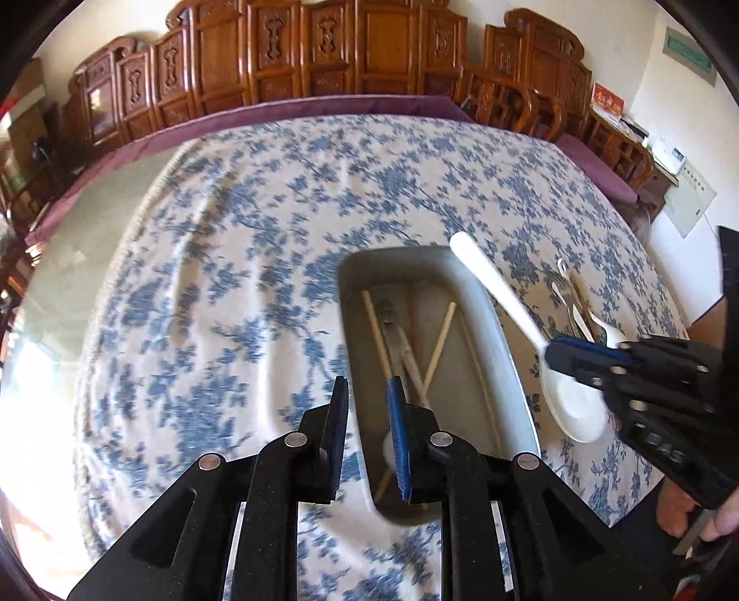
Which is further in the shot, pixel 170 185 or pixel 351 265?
pixel 170 185

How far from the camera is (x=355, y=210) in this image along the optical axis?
34.1 cm

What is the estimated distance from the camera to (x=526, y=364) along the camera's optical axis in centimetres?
24.8

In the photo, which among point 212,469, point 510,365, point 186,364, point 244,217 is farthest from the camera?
point 244,217

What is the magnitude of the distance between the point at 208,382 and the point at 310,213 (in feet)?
0.753

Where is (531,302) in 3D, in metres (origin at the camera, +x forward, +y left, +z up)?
(0.286, -0.185, 0.014)

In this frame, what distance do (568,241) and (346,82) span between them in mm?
1090

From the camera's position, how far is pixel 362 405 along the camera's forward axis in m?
0.222

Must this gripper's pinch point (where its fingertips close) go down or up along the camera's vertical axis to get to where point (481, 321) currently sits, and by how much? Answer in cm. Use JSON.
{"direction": "up", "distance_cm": 2.9}

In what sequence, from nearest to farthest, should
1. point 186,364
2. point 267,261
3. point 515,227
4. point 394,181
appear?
point 186,364 < point 267,261 < point 515,227 < point 394,181

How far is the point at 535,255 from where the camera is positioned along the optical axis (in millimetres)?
327

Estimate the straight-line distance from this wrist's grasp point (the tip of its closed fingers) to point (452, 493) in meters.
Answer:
0.075

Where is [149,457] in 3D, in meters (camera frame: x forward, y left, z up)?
(0.176, 0.201, -0.130)

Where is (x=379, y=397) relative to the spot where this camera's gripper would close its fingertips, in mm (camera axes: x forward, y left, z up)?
(96, -9, -33)

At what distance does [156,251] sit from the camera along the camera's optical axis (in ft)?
0.975

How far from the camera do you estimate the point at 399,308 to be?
270 millimetres

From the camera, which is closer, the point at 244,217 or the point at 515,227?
the point at 244,217

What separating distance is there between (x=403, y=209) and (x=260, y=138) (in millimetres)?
354

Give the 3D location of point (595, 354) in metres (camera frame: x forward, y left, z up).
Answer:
(0.118, -0.124, -0.022)

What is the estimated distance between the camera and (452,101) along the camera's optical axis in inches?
36.21

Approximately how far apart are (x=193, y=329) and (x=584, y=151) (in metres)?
1.565

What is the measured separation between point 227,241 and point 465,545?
35.6 centimetres

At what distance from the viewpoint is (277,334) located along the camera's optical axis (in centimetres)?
25.0

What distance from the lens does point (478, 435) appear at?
213 mm

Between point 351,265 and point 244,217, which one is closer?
point 351,265

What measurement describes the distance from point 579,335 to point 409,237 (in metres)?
0.237

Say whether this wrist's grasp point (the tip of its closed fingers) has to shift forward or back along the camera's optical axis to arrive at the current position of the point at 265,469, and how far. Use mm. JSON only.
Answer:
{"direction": "back", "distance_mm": 65}
